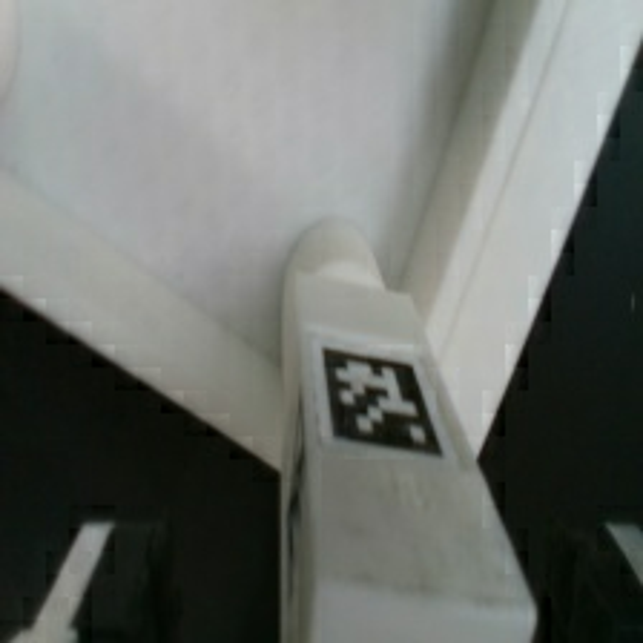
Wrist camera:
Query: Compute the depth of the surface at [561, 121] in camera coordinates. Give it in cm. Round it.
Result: Measured from the camera, the surface at [561, 121] is 12 centimetres away.
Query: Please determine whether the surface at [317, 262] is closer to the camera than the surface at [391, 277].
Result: yes
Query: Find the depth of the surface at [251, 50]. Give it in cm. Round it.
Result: The camera depth at the surface at [251, 50] is 13 centimetres.
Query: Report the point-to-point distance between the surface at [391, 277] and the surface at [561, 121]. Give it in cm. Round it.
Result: In the real scene, the surface at [391, 277] and the surface at [561, 121] are separated by 6 centimetres, point to point.
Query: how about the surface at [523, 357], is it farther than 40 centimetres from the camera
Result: no
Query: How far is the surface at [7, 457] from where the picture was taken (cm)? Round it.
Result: Seen from the camera, the surface at [7, 457] lies at a depth of 15 centimetres.
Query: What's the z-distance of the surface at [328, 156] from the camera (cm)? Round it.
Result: Looking through the camera, the surface at [328, 156] is about 14 centimetres away.
